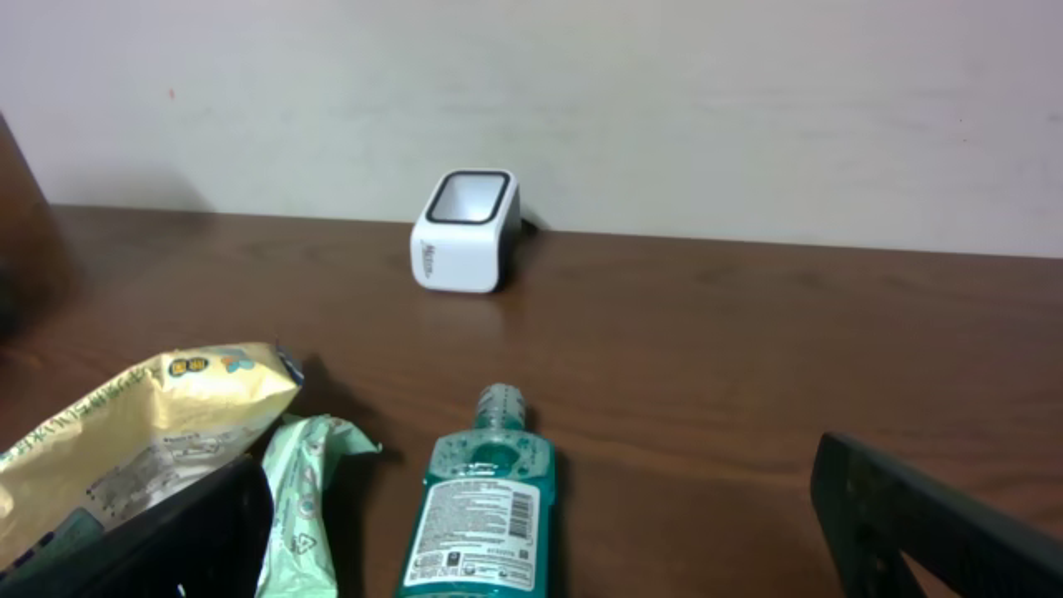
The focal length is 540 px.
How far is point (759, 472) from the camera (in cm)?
30.9
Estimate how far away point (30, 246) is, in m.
0.717
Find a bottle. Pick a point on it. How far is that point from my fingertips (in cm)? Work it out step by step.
Where the fingertips would meet: pixel (525, 494), depth ~ 9.5 cm
Bottle: pixel (482, 530), depth ~ 24.6 cm
Ahead = object depth - fingertip depth = 24.6 - 9.5 = 15.1 cm
Right of the fingertips ~ -2.0 cm
Down from the fingertips ~ 7.2 cm
Total distance = sqrt(ahead**2 + right**2 + down**2) = sqrt(15.1**2 + (-2.0)**2 + 7.2**2) = 16.8 cm
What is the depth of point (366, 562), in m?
0.276
